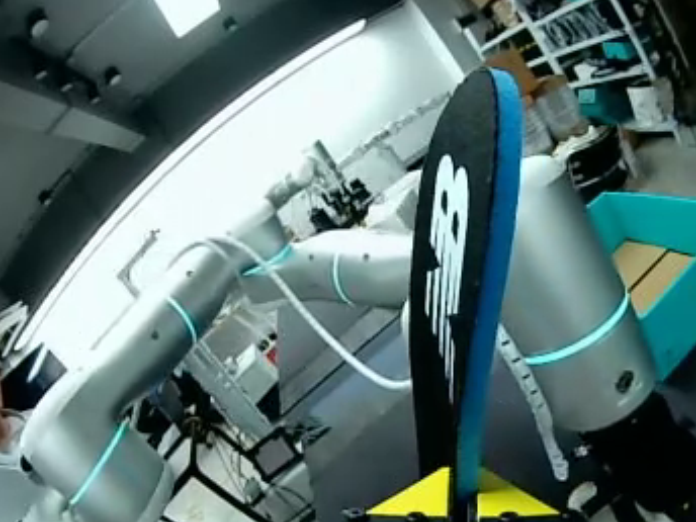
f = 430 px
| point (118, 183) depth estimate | 447 centimetres |
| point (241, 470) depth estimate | 220 centimetres |
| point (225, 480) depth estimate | 312 centimetres |
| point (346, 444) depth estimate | 96 centimetres |
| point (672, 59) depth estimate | 228 centimetres |
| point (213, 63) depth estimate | 440 centimetres |
